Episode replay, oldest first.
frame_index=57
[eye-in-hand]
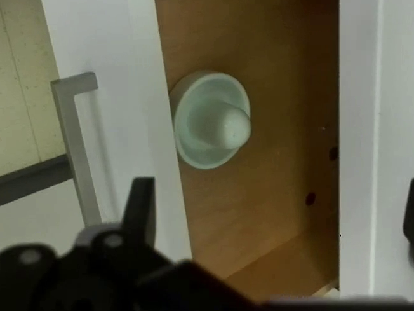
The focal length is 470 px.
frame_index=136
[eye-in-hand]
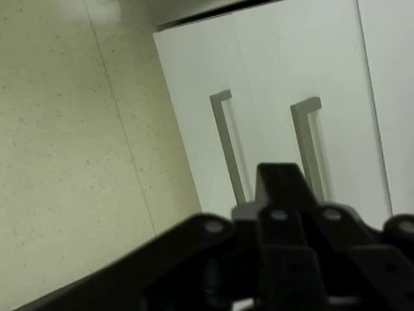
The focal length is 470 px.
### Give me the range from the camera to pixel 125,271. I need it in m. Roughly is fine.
0.10

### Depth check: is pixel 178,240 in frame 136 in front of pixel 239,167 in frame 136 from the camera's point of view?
Yes.

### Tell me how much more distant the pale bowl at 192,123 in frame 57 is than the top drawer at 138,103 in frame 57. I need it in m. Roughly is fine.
0.16

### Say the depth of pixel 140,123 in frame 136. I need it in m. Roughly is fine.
1.03

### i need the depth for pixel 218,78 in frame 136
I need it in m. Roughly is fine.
0.73

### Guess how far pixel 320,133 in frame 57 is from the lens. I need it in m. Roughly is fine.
0.63

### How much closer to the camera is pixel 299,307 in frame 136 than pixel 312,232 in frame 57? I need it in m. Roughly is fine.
0.58

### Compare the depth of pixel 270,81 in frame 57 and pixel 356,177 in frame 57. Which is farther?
pixel 270,81 in frame 57

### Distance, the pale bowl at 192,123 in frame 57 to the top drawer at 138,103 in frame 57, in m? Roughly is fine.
0.16

